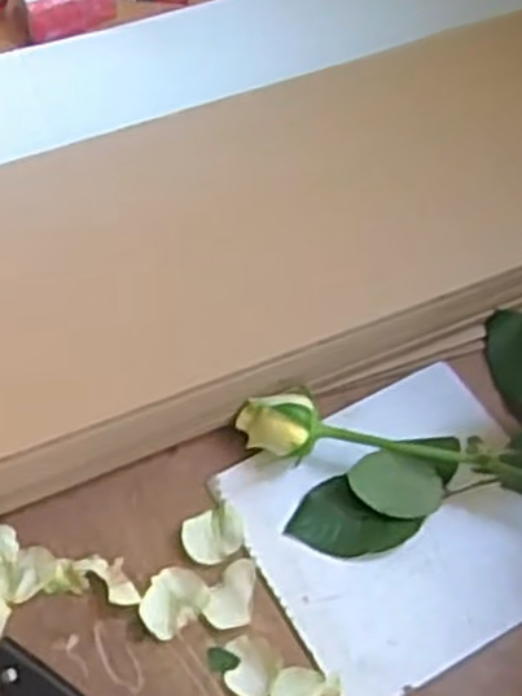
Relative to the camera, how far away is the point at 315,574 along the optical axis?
55.0 centimetres

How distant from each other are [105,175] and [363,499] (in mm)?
268

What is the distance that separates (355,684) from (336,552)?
7.1cm

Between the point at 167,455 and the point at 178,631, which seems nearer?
the point at 178,631

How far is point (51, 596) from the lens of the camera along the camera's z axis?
534 mm

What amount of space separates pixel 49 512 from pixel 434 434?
232mm

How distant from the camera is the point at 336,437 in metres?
0.578

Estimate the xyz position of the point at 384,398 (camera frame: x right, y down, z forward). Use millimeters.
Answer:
(75, 31, 618)

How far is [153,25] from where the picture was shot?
0.792m

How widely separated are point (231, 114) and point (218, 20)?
7.22 inches

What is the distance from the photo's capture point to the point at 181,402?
1.800 ft

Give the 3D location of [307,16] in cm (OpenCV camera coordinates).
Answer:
(3.9, -28.6, 82.7)

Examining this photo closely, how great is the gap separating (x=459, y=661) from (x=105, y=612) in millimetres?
188

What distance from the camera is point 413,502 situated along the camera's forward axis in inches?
22.27

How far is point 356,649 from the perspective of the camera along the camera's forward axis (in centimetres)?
52.9

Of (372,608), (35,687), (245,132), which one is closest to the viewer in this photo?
(35,687)

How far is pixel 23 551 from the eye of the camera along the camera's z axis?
54.6cm

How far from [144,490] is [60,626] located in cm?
9.1

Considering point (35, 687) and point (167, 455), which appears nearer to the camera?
point (35, 687)

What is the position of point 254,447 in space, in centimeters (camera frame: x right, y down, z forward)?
(-0.5, 5.9, 58.4)

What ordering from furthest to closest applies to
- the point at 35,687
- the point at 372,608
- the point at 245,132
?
the point at 245,132
the point at 372,608
the point at 35,687

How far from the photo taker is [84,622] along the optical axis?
0.530 metres

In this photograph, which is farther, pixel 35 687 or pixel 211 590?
pixel 211 590
